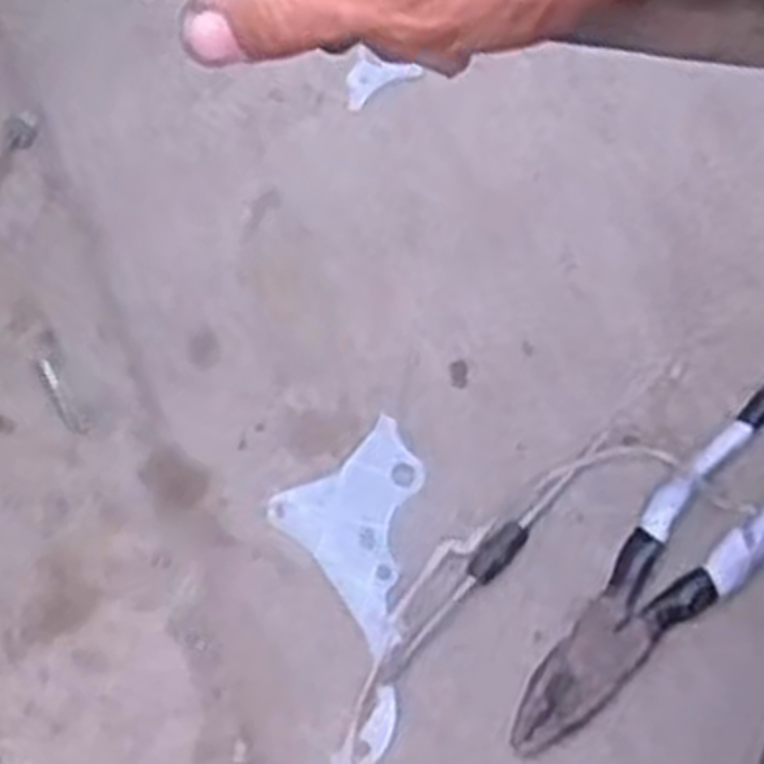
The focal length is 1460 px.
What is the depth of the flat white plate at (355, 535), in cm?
64.5
